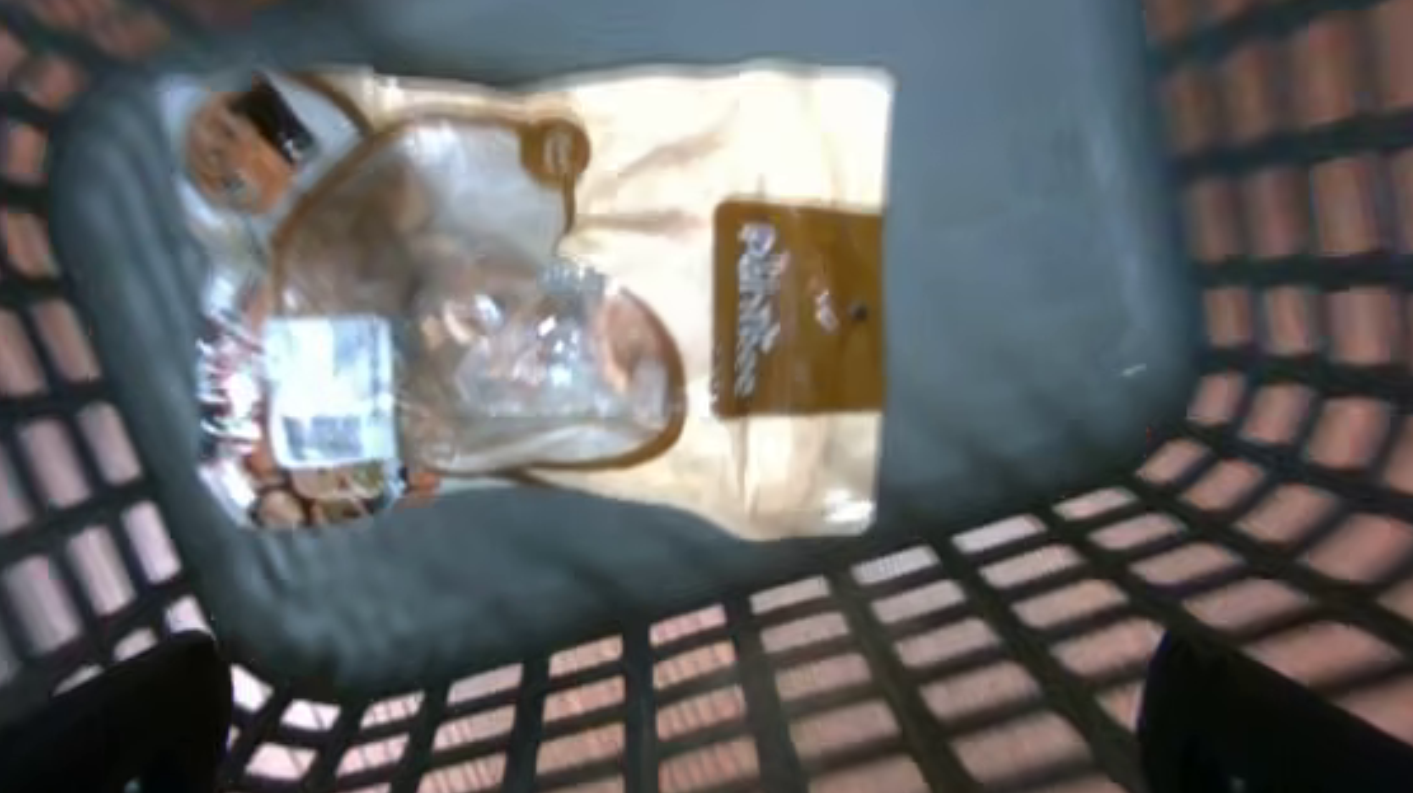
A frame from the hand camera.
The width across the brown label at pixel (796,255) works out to 60 mm.
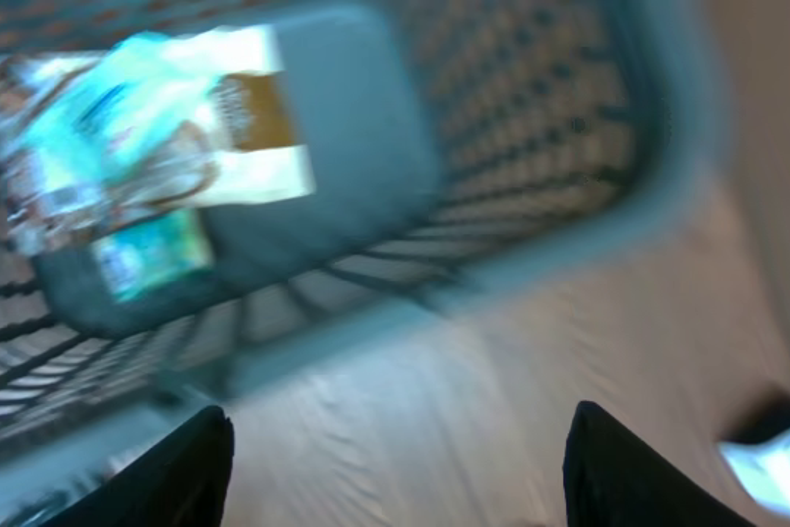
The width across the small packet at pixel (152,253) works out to 51 mm.
